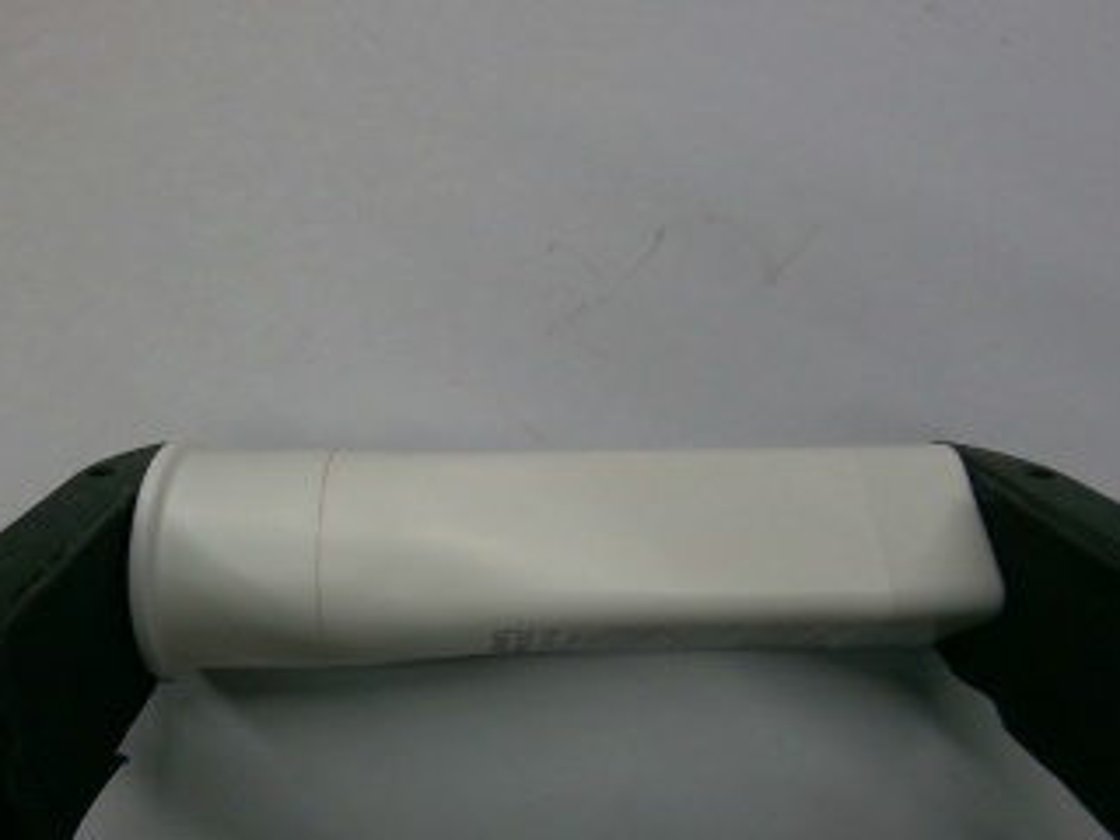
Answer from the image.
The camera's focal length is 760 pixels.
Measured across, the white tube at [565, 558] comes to 1.9 cm.
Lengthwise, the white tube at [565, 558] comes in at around 8.2 cm.
